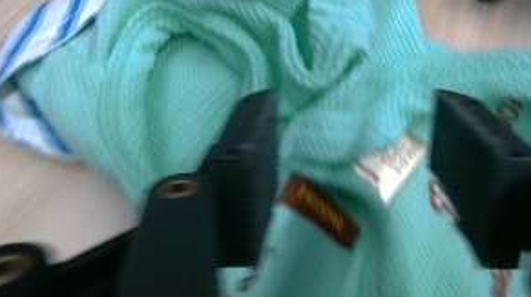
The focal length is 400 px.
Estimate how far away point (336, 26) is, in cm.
14.1
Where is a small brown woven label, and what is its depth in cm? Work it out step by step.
Position in the image: (303, 195)
Edges: (286, 184), (357, 236)
Apparent span = sqrt((357 - 286)^2 + (236 - 184)^2) = 88 px
Actual span ≈ 2.9 cm
Depth = focal length * actual span / apparent span = 400 * 2.9 / 88 = 13.2 cm
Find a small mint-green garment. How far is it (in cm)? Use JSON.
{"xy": [137, 90], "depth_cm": 14.0}
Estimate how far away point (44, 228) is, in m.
0.13
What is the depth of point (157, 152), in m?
0.14
